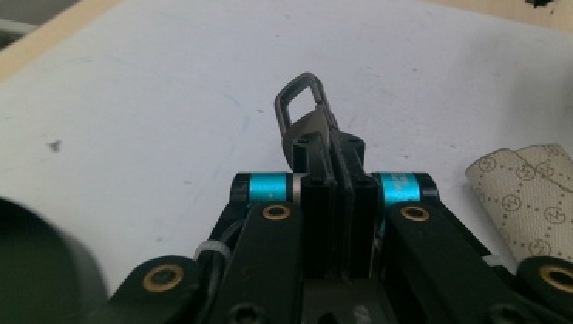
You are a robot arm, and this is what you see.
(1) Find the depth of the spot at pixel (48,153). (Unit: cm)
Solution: The spot at pixel (48,153) sits about 22.4 centimetres away.
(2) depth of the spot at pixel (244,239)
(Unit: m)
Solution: 0.066 metres from the camera.
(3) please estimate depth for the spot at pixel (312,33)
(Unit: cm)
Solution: About 29.5 centimetres.
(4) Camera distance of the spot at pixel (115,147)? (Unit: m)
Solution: Close to 0.225 metres.
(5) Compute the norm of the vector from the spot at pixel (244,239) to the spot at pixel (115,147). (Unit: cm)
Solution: Around 19.2 centimetres, point to point.
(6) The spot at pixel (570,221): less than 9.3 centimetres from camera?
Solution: no
